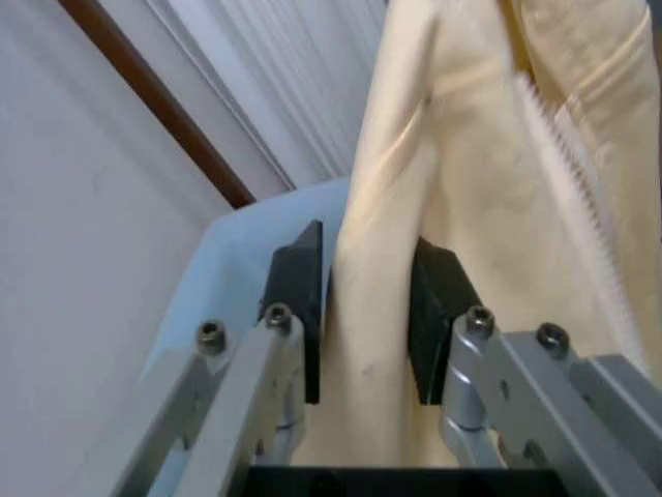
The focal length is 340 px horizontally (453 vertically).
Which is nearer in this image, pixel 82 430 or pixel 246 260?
pixel 82 430

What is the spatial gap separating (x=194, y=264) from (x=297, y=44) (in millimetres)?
592

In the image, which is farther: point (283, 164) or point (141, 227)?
point (283, 164)

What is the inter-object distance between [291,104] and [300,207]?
20.11 inches

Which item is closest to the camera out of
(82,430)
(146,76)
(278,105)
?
(82,430)

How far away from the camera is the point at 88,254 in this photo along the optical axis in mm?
550

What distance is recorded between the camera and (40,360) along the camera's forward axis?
0.45 meters

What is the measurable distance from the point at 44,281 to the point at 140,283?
5.72 inches

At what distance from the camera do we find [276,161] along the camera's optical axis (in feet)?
3.80

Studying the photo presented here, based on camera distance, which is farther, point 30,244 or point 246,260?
point 246,260

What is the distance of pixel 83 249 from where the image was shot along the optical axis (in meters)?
0.55

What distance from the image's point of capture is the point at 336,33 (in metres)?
0.96

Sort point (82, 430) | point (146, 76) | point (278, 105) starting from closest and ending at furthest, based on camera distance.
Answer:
point (82, 430) → point (146, 76) → point (278, 105)

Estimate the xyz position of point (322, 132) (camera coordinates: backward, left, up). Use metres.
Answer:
(-1.119, 0.017, 0.297)

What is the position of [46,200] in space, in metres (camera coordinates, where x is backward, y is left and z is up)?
(-0.520, 0.441, 0.059)

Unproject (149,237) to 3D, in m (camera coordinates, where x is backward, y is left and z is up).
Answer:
(-0.660, 0.352, 0.019)

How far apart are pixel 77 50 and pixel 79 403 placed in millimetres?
491

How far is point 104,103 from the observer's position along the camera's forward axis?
651mm

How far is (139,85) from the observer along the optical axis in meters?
0.63

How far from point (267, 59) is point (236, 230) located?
0.50 meters

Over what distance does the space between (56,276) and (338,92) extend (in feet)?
2.68

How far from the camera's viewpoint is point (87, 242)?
21.83 inches

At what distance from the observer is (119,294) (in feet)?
1.88
